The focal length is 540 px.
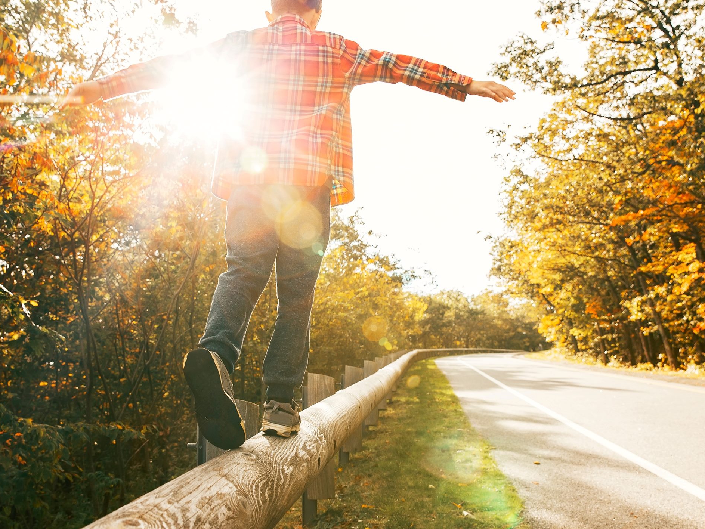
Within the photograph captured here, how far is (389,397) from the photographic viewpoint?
1109 cm

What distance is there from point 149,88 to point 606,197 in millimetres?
17864

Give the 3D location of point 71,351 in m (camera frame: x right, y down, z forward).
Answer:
(-3.87, 1.20, 7.47)

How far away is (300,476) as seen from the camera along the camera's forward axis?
234cm

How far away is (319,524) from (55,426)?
2.81m

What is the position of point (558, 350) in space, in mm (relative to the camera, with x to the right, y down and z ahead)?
(17772, 7473, 47138)

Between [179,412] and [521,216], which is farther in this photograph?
[521,216]

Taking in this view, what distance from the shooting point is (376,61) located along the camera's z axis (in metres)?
2.49

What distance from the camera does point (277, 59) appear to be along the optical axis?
2513 millimetres

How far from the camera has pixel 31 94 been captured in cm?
486

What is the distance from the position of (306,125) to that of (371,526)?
284cm

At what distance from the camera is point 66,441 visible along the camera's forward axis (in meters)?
5.75

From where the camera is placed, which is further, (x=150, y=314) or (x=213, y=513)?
(x=150, y=314)

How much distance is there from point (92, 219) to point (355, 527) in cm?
426

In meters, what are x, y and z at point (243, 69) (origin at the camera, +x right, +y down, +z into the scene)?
(-0.51, -0.91, 2.55)

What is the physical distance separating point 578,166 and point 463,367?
31.8 ft

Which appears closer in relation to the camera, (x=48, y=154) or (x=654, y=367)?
(x=48, y=154)

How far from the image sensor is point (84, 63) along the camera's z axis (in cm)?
589

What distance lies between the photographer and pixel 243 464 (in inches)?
70.4

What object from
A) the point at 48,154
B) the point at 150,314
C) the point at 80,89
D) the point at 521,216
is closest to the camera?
the point at 80,89

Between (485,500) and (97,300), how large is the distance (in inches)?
230

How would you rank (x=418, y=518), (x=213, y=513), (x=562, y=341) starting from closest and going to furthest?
(x=213, y=513) < (x=418, y=518) < (x=562, y=341)

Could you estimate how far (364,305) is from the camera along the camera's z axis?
65.8ft
